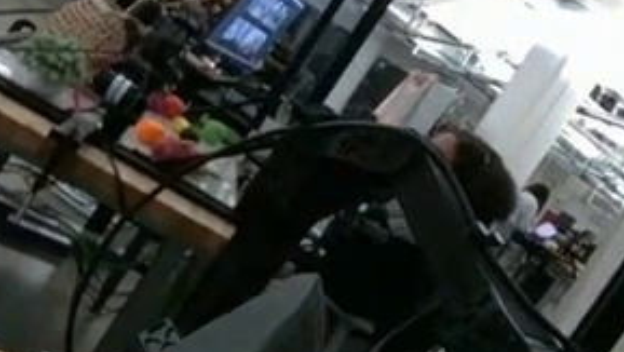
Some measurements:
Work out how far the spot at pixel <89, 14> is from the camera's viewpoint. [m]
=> 2.164
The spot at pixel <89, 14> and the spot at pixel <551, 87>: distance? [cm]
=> 354.1
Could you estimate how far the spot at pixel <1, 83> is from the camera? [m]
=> 1.759
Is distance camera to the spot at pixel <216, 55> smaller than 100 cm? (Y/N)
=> N
